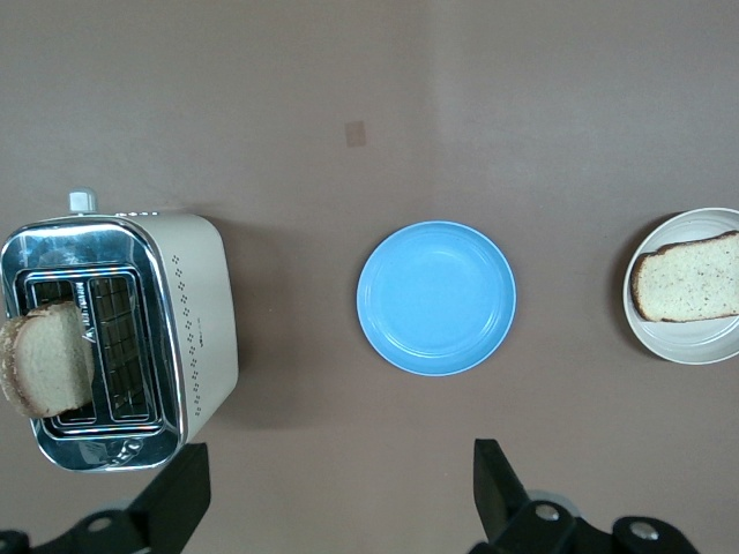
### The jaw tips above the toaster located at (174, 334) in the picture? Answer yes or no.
No.

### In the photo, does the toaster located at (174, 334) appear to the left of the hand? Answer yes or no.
yes

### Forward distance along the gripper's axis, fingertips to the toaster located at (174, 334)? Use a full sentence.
Only counting the approach direction, the toaster located at (174, 334) is forward of the fingertip plane by 25.3 centimetres.

